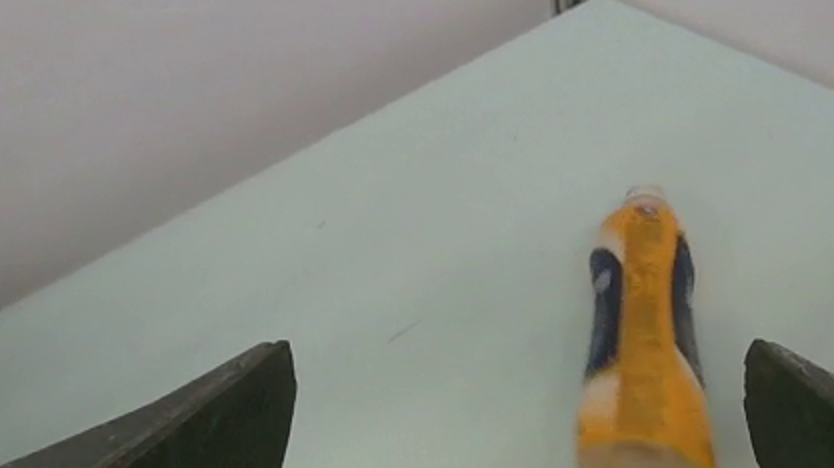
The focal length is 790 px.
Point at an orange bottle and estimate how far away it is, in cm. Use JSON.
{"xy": [645, 439], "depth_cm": 33.9}
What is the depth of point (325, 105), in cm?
73.0
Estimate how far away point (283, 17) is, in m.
0.664
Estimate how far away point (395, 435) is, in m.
0.448
